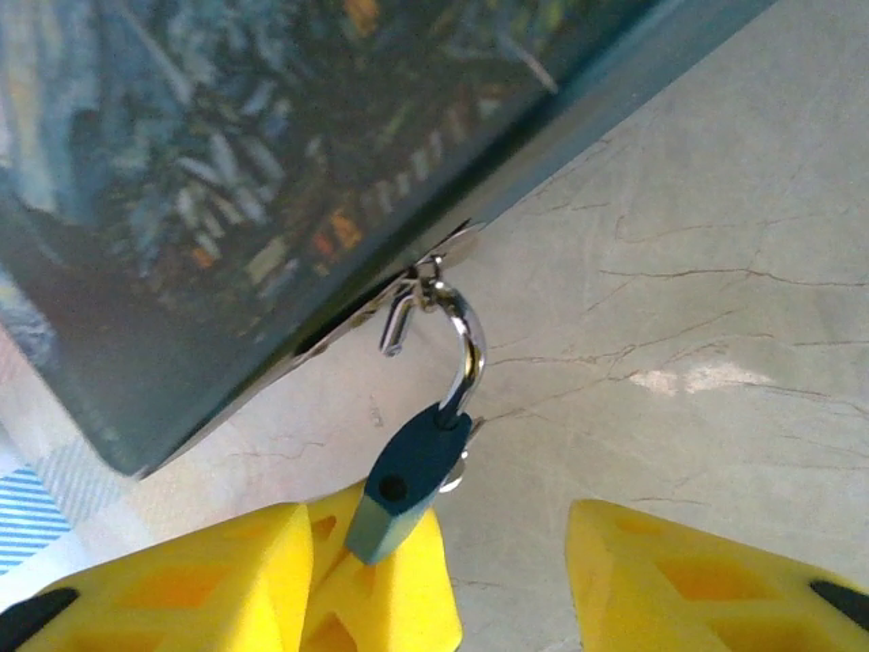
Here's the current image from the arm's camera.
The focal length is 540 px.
- Move the end effector until it points at the padlock at (408, 482) — how far in each direction, sideways and vertical (cm)? Tell me briefly.
- Correction is 0.5 cm left and 0.6 cm up.
